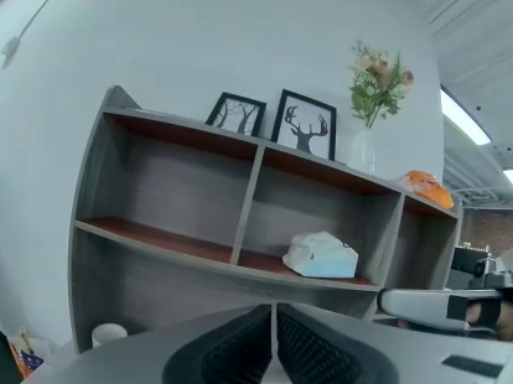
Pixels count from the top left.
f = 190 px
Before I go further, how long is the pack?
a) 0.070 m
b) 0.152 m
c) 0.327 m
b

Estimate the pack's real width, not how big it looks in the image.
a) 0.089 m
b) 0.020 m
c) 0.042 m
a

the depth at the pack?
a) 0.342 m
b) 0.170 m
a

